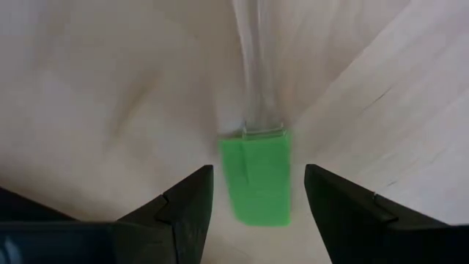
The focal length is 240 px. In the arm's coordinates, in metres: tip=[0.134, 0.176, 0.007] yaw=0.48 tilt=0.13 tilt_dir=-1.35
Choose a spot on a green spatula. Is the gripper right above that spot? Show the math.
Green spatula: at (256, 151)
Where the gripper would land: (256, 149)
Gap right in the image ≈ 0.000 m
Gap up in the image ≈ -0.001 m
Image right, in the arm's axes = (cos(yaw), sin(yaw)) = (cos(0.48), sin(0.48)) = (0.887, 0.462)
Image up, in the arm's axes = (-sin(yaw), cos(yaw)) = (-0.462, 0.887)
Move = gap right * image right + gap up * image up = 0.000 * (0.887, 0.462) + (-0.001) * (-0.462, 0.887) = (0.000, -0.001) m
Target = tip + move = (0.134, 0.176) + (0.000, -0.001) = (0.134, 0.175) m
Distance to move = sqrt(0.000^2 + (-0.001)^2) = 0.001 m
Lined up (within 0.02 m)? 0.001 < 0.02, so yes
